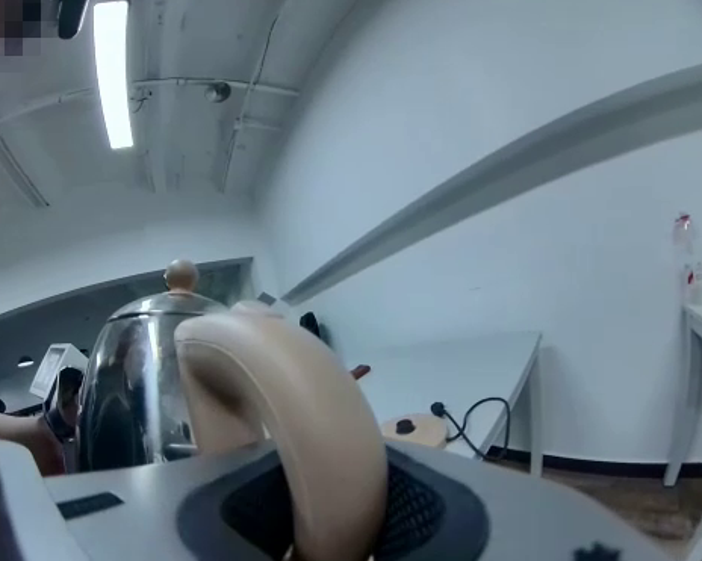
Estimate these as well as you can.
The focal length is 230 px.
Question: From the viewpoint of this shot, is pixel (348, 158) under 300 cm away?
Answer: Yep.

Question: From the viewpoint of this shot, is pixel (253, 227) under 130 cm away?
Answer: Nope.

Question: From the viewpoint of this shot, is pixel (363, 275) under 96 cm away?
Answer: Nope.

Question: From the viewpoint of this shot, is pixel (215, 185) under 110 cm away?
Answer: Nope.

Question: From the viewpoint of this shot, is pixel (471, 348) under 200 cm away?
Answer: Yep.

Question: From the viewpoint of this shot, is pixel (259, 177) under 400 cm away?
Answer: Yep.

